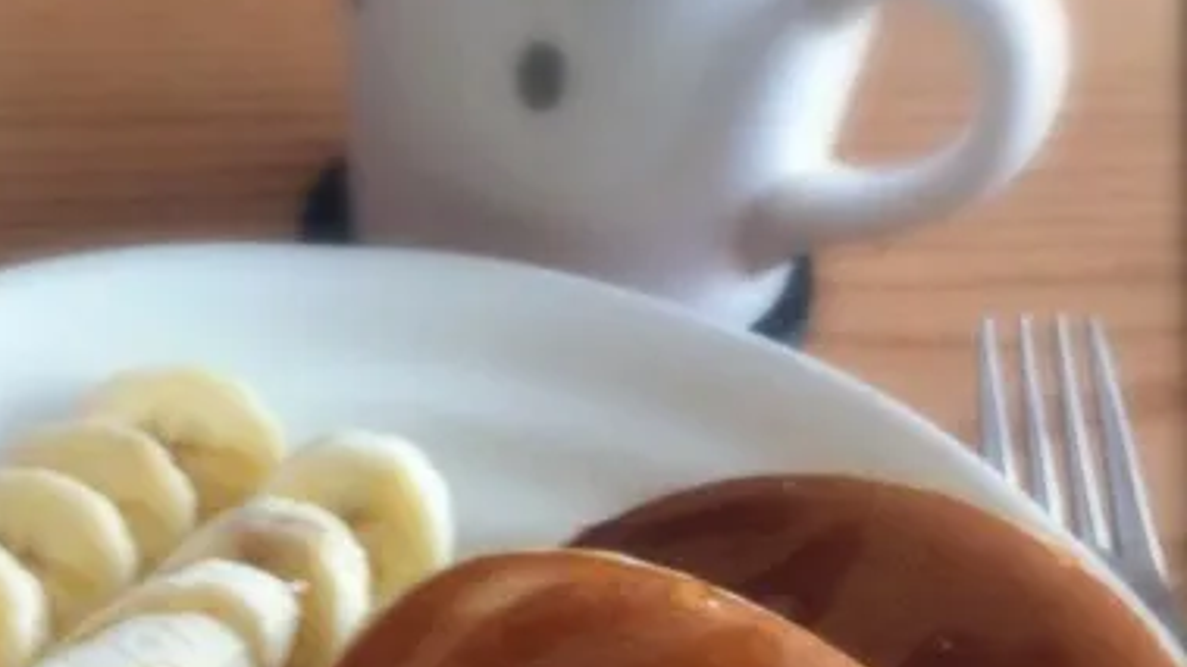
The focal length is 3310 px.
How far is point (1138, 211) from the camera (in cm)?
61.6
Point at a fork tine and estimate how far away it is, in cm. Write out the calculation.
Position in the image: (1122, 461)
Endpoints: (1091, 320), (1163, 580)
Span in pixels = √((1163 - 1091)² + (580 - 320)²) = 270 px
Real span ≈ 4.3 cm
Depth = focal length × real span / span in pixels = 3310 × 4.3 / 270 = 52.7 cm
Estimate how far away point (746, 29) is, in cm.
49.4
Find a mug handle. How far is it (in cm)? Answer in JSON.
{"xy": [1003, 61], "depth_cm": 49.6}
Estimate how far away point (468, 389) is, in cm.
51.7
